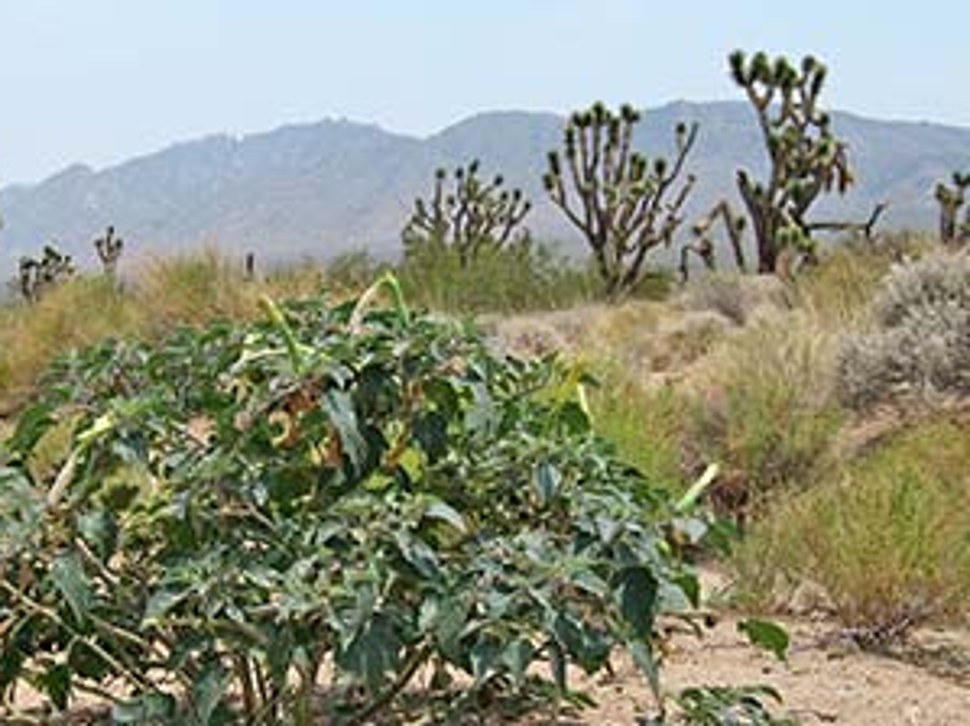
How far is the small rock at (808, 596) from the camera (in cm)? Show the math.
Opposite edges: (785, 602), (830, 602)
Physical span ≈ 17.6 cm
Span in the image = 830 - 785 = 45 px
Focal length ≈ 1820 px
Depth = focal length * physical span / span in the image = 1820 * 17.6 / 45 = 711.8 cm
